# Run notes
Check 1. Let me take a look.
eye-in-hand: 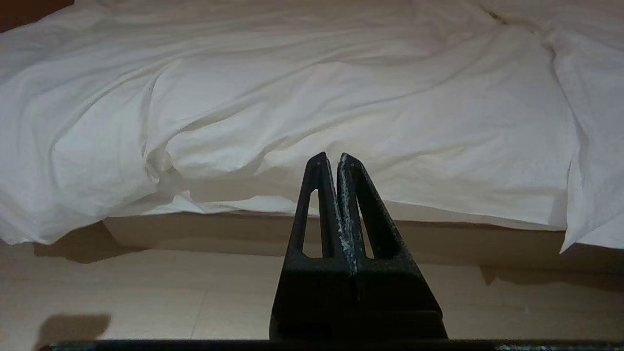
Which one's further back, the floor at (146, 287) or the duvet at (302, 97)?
the floor
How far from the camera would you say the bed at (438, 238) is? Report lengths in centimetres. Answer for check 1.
roughly 89.3 cm
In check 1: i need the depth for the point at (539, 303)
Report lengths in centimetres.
roughly 89.4 cm
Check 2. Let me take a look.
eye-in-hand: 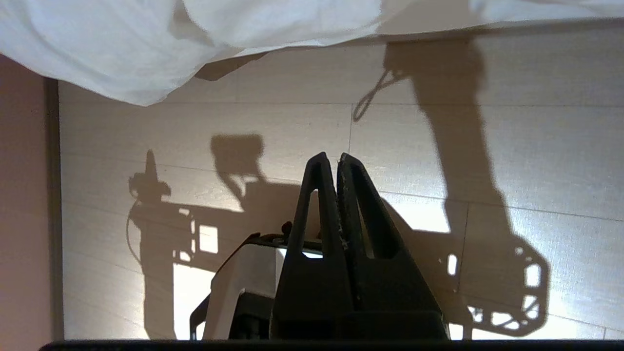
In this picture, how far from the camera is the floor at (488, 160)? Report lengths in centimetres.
roughly 63.5 cm
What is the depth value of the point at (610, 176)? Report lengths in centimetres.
roughly 56.0 cm
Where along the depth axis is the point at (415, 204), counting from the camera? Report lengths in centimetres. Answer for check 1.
roughly 61.7 cm
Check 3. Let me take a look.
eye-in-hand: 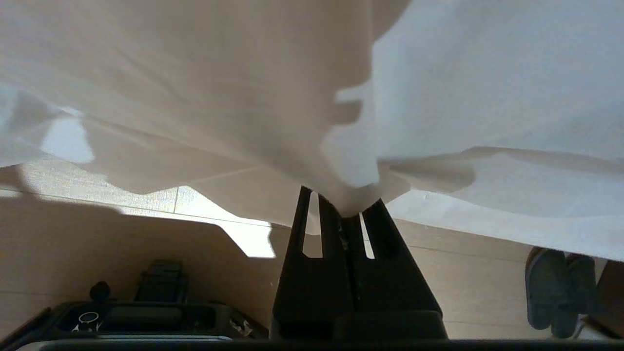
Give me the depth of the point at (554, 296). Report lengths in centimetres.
roughly 88.5 cm
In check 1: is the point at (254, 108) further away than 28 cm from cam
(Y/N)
Y
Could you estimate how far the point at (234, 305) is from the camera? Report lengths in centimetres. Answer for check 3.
roughly 72.4 cm
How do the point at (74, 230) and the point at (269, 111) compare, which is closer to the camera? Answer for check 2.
the point at (269, 111)
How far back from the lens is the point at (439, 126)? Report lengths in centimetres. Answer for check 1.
roughly 54.1 cm
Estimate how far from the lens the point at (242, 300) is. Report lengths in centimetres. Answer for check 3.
roughly 72.7 cm
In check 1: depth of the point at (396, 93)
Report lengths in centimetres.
roughly 55.0 cm
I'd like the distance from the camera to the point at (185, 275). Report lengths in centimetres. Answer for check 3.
roughly 67.7 cm
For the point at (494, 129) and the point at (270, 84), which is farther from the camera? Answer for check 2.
the point at (270, 84)
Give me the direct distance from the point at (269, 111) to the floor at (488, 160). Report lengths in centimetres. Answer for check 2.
roughly 52.9 cm
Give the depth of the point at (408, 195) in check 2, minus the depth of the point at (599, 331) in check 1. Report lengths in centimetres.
-12.1 cm
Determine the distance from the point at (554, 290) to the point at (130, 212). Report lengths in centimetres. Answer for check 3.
roughly 110.5 cm
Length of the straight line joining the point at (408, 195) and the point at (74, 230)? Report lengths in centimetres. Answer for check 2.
roughly 136.2 cm
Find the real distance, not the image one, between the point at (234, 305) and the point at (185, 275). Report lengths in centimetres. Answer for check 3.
roughly 13.5 cm
